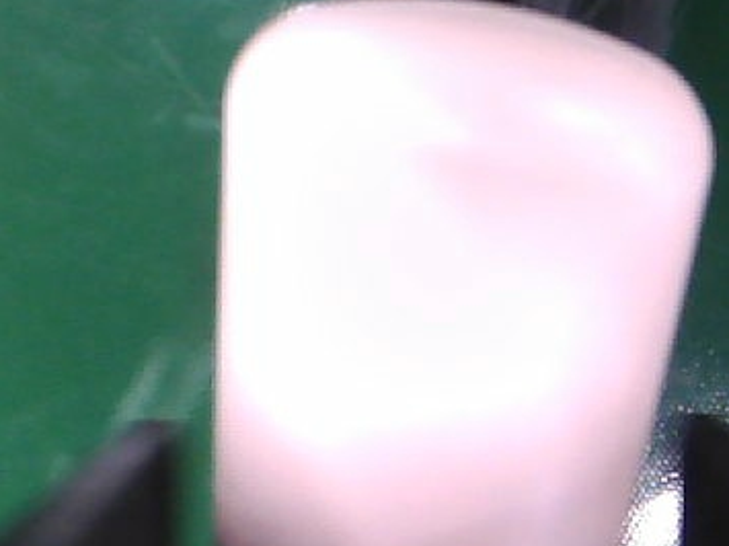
Estimate the camera's range to the spot at pixel 391,520. Reply in plain English.
The picture puts the spot at pixel 391,520 at a depth of 96 millimeters.
Give me the direct distance from the spot at pixel 239,325 to the spot at pixel 526,347. Reply in plain English.
A straight line from the spot at pixel 239,325 to the spot at pixel 526,347 would be 28 millimeters long.
How far away does the spot at pixel 621,505 sit from the point where this was shot? Reply in plain English.
The distance between the lens and the spot at pixel 621,505 is 104 millimeters.
How far is the spot at pixel 206,198 from where the picture was taken? Reply in plain English.
The spot at pixel 206,198 is at a depth of 147 millimeters.
What's the camera's distance to the spot at pixel 173,113? Reply in plain English.
The spot at pixel 173,113 lies at roughly 142 millimeters from the camera.
